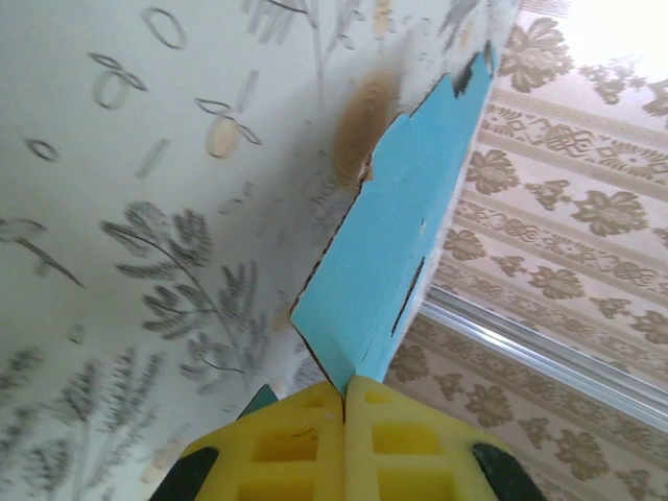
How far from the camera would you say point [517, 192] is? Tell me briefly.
481 mm or so.
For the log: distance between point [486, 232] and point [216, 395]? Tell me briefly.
About 487 mm apart.
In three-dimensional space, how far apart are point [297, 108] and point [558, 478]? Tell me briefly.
Straight line: 646 mm.
